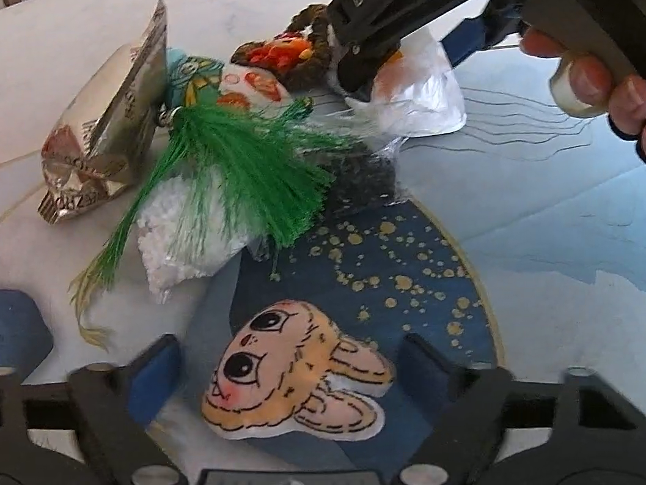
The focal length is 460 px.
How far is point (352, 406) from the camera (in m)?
0.125
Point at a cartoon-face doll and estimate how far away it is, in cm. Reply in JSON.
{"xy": [289, 370], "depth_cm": 13.0}
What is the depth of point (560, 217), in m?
0.209
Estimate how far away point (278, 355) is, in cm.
13.4
